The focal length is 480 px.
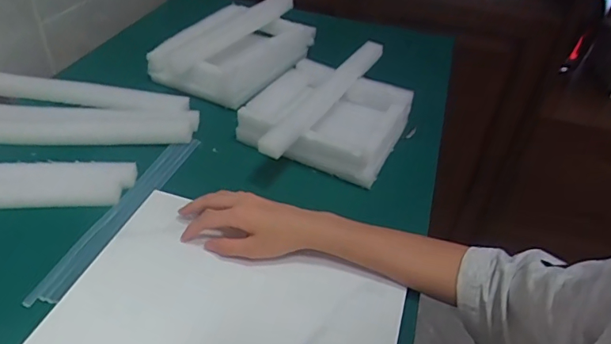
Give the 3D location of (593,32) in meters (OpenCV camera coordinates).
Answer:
(0.673, -0.327, 1.116)

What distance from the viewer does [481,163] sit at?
124.3cm

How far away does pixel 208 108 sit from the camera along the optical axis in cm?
68.2

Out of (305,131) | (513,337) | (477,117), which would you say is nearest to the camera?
(513,337)

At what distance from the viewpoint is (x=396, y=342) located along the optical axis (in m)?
0.427

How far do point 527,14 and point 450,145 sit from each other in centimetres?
33.3

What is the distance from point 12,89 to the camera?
2.290 ft

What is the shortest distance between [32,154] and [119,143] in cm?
10.4

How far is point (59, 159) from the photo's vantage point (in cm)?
57.0

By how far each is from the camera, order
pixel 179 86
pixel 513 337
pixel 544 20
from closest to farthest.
pixel 513 337
pixel 179 86
pixel 544 20

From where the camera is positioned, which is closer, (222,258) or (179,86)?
(222,258)

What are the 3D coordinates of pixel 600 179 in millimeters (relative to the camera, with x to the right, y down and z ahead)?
(688, 18, 1115)

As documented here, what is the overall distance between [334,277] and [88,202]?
28.9cm

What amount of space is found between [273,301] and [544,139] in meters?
0.872

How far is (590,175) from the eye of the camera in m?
1.113

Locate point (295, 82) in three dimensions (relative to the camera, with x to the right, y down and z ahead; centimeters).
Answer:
(-1.5, -13.2, 70.3)

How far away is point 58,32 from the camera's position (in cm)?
82.0

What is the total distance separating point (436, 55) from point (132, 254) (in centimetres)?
75.4

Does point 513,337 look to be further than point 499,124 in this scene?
No

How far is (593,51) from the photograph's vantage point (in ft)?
3.767

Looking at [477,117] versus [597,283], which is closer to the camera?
[597,283]

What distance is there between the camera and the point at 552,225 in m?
1.190

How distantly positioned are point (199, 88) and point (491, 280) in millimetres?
477
